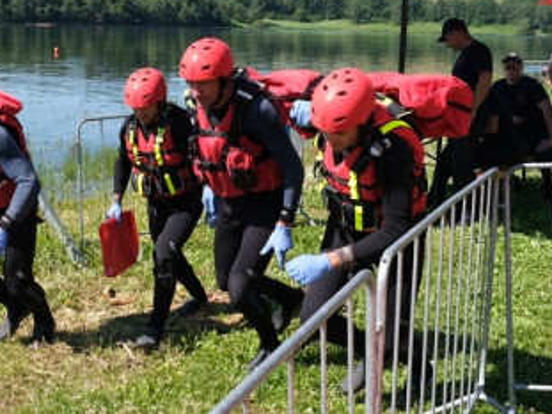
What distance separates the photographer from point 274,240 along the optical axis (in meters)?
5.14

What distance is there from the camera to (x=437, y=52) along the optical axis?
2613 inches

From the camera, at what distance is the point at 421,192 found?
15.2 feet

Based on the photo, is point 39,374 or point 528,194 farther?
point 528,194

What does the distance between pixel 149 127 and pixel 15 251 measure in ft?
3.80

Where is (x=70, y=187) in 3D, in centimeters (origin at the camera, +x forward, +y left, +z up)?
(1239, 275, 26)

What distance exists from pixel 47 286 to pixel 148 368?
6.21 ft

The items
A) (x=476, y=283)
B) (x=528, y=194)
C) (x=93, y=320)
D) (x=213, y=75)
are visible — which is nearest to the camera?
(x=476, y=283)

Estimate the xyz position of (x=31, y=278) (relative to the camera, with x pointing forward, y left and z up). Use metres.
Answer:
(5.93, 1.57, -0.46)

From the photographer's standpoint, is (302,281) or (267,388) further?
(267,388)

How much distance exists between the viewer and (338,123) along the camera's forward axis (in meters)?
4.30

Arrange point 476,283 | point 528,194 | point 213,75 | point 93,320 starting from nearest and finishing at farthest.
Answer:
point 476,283 < point 213,75 < point 93,320 < point 528,194

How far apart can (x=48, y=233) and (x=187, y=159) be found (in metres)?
2.84

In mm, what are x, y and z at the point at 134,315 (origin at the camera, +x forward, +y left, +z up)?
(6826, 1034, -788)

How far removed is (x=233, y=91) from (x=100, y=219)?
5.13 meters

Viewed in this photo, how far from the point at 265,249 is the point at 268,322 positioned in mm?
529

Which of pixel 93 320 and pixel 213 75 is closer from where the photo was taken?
pixel 213 75

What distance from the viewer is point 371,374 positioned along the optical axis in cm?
264

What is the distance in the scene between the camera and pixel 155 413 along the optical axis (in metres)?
5.07

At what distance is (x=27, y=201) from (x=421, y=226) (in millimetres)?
3053

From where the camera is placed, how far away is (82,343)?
623cm

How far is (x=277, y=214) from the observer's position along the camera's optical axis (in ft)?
18.4

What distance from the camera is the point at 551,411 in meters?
5.03
